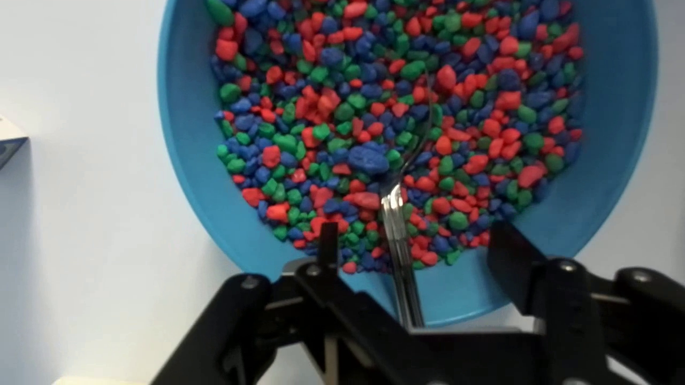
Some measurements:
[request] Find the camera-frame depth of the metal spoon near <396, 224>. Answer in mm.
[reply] 172 mm
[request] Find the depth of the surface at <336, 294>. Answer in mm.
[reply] 104 mm
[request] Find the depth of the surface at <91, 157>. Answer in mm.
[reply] 197 mm
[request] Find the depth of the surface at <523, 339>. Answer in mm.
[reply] 93 mm
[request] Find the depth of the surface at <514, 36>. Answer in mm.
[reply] 160 mm
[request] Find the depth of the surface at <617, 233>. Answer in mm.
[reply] 230 mm
